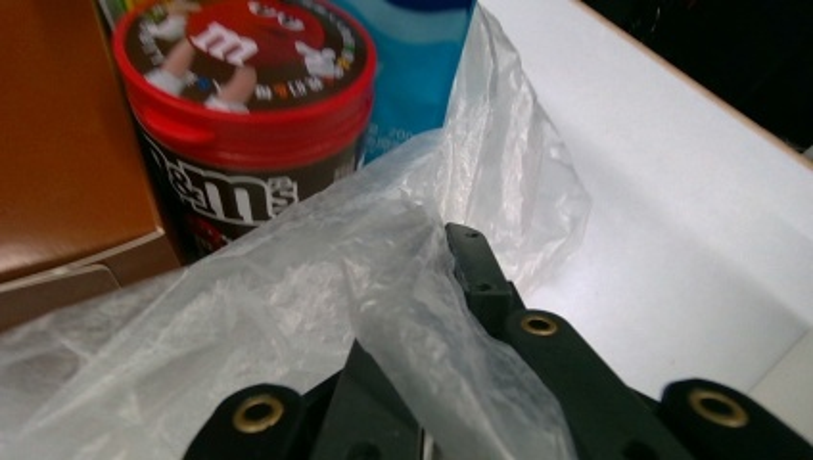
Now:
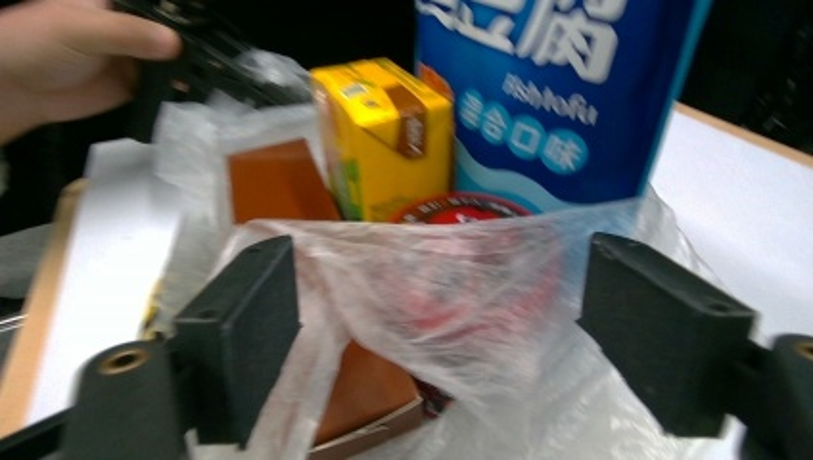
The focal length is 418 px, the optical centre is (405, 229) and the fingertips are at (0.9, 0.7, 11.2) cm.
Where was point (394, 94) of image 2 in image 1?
out of view
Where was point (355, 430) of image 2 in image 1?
[50, 269]
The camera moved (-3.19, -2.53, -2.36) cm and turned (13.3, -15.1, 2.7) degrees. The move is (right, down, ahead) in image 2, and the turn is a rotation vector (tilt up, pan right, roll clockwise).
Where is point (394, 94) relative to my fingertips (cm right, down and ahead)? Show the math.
Same point in image 1: out of view, so can't triangulate
Estimated depth: about 16.7 cm
Right of the camera = (x - centre x) * depth / focal length = (394 - 405) * 16.7 / 418 = -0.4 cm
Down from the camera = (y - centre y) * depth / focal length = (94 - 229) * 16.7 / 418 = -5.4 cm
Offset = (right, down, depth) - fingertips = (-0.4, -5.4, 16.7) - (0.9, 0.7, 11.2) = (-1.3, -6.1, 5.5) cm
Between the fingers? no
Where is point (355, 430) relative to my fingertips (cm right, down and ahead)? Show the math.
Same point in image 1: (50, 269)
Lens distortion: small
With the camera's turn undone = (50, 269) rotated by (-13.3, 15.1, -2.7) degrees = (200, 369)
Shift in x = 200 - 355 = -155 px
Pixels from centre = 200 - 405 = -205 px
Depth = (focal length * move right - pixels from centre * move ahead) / shift = (418 * (-3.19) - (-205) * (-2.36)) / (-155) = (-1333.42 - 483.8) / (-155) = -1817.22 / (-155) = 11.7 cm
Right of the camera = (x - centre x) * depth / focal length = (355 - 405) * 11.7 / 418 = -1.4 cm
Down from the camera = (y - centre y) * depth / focal length = (430 - 229) * 11.7 / 418 = 5.6 cm
Offset = (right, down, depth) - fingertips = (-1.4, 5.6, 11.7) - (0.9, 0.7, 11.2) = (-2.3, 4.9, 0.5) cm
Between the fingers? no
